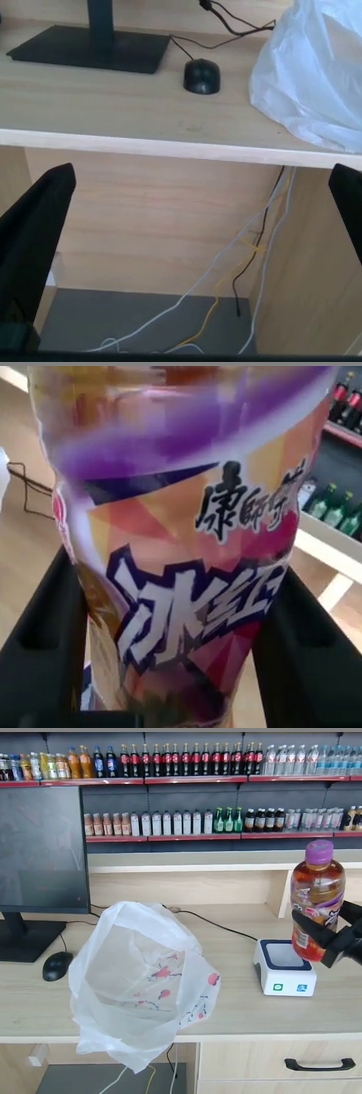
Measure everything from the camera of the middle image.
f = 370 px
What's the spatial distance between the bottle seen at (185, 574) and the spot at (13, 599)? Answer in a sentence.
The real-world distance between the bottle seen at (185, 574) and the spot at (13, 599) is approximately 31.8 cm.

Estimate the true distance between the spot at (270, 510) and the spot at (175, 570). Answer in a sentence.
As the crow flies, the spot at (270, 510) to the spot at (175, 570) is 2.1 cm.

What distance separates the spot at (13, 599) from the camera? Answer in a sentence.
Along the camera's viewing axis, the spot at (13, 599) is 34.2 cm out.

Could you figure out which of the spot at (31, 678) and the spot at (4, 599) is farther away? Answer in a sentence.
In terms of distance to the camera, between the spot at (31, 678) and the spot at (4, 599) the larger belongs to the spot at (4, 599).

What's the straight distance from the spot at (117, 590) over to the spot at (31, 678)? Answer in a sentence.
The 3D distance between the spot at (117, 590) and the spot at (31, 678) comes to 2.4 cm.

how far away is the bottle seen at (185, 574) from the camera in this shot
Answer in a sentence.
The camera sees the bottle seen at (185, 574) at a depth of 7.3 cm.

